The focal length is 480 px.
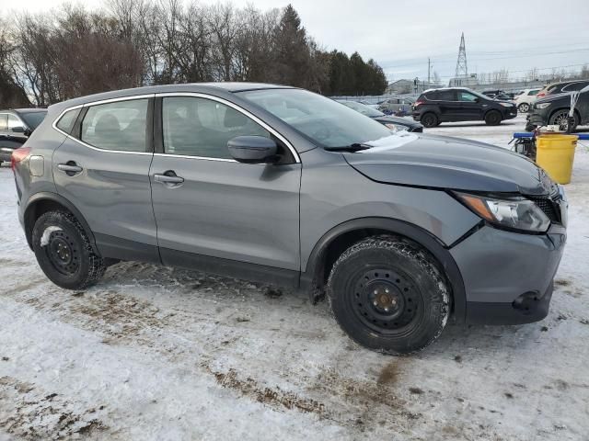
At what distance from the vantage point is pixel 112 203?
3684 millimetres

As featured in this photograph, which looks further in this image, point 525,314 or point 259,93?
point 259,93

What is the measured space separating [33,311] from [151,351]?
1298 millimetres

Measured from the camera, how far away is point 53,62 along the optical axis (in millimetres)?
37281

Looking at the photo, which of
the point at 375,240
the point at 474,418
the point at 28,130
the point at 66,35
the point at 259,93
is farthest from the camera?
the point at 66,35

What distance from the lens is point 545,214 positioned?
2686mm

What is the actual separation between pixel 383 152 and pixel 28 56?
54177 mm

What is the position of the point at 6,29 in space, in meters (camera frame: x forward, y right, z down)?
(48.94, -29.31, -19.46)

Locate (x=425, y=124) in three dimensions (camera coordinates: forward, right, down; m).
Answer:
(20.02, 5.47, -4.01)

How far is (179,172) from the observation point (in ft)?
11.0

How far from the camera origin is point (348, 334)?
3.01m

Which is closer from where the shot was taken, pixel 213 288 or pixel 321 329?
pixel 321 329

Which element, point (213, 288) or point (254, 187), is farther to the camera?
point (213, 288)

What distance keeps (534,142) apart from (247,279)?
7304 mm

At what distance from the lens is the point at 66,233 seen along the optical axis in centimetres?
400

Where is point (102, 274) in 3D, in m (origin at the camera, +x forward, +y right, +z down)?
(4.16, -1.66, 0.47)

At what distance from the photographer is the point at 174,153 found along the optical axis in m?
3.42

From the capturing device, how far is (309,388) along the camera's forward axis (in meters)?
2.64

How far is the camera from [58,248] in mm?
4125

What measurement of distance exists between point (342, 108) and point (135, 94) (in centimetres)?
165

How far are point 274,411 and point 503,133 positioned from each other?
14.8 metres

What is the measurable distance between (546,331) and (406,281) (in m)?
1.12

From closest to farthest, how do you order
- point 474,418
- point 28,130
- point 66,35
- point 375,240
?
point 474,418
point 375,240
point 28,130
point 66,35
